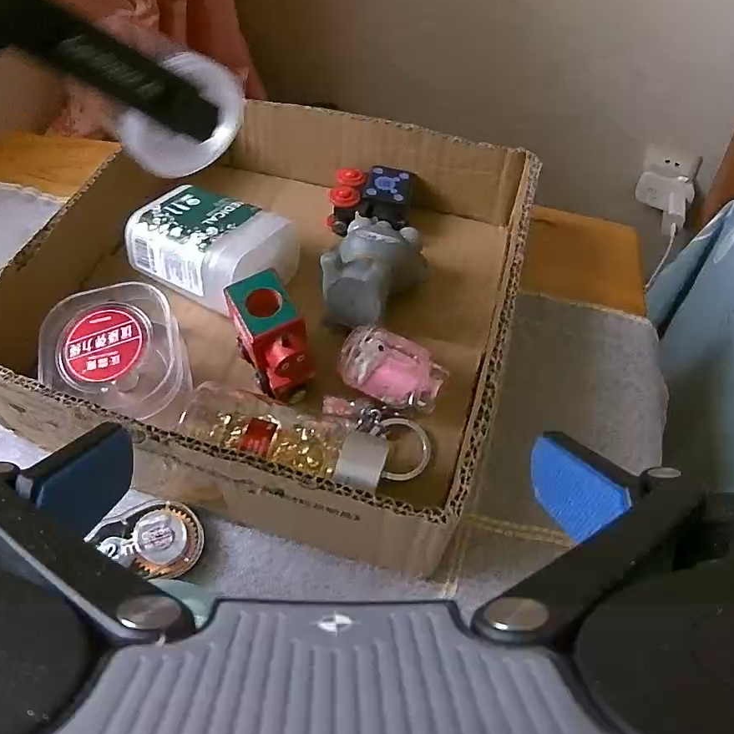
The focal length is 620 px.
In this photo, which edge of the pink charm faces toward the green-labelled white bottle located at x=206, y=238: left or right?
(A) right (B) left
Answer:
B
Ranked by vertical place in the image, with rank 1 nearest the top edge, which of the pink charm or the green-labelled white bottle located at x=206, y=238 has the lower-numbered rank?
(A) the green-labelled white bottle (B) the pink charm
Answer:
A
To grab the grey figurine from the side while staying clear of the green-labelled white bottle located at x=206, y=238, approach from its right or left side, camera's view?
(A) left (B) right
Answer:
B
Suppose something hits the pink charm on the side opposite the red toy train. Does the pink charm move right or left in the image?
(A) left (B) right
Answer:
A
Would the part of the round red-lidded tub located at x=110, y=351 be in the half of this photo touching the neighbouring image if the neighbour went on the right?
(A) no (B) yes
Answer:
A
